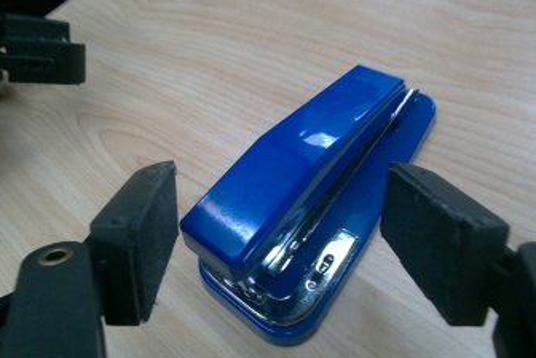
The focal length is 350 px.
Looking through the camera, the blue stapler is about 10.7 centimeters away.
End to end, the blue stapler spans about 11.6 centimeters.
